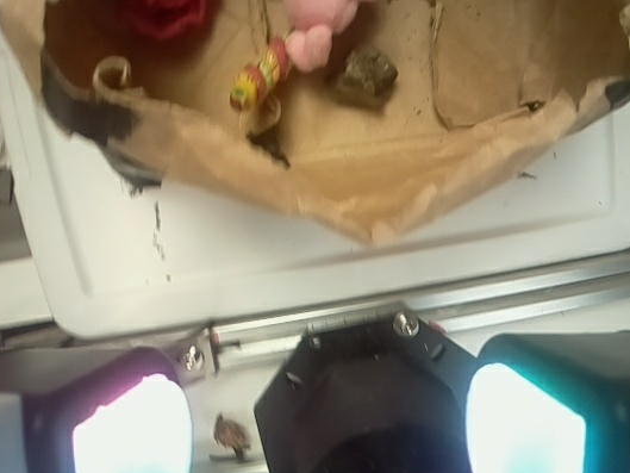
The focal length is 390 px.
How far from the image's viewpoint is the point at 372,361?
0.258m

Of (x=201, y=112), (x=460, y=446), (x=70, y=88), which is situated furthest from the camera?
(x=201, y=112)

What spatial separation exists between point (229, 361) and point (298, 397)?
5.4 cm

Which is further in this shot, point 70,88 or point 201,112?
point 201,112

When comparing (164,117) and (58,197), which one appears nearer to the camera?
(164,117)

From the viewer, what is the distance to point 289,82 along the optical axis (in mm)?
246

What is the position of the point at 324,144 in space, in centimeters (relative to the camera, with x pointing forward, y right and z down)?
(25.3, 0.6, -5.9)

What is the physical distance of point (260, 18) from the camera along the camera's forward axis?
23.1 cm

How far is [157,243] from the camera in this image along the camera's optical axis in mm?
264

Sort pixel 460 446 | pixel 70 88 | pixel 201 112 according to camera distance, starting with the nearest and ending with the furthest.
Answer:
pixel 70 88
pixel 460 446
pixel 201 112

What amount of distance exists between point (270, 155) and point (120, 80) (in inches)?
5.26

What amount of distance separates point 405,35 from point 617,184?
179mm

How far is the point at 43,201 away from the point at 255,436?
23.2 cm

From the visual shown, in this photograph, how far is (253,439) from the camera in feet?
1.010

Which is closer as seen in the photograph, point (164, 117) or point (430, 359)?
point (164, 117)

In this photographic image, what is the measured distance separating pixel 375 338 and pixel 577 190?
0.172 metres

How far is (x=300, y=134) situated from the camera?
251 millimetres

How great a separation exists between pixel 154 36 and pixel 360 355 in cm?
22.9

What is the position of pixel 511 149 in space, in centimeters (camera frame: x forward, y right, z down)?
(13.1, 6.7, -2.9)

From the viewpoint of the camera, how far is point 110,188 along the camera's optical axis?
257 mm

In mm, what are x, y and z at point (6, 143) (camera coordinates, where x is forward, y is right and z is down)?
(245, -204, -61)

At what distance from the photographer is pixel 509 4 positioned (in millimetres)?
242

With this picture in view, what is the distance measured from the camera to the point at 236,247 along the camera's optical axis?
265mm
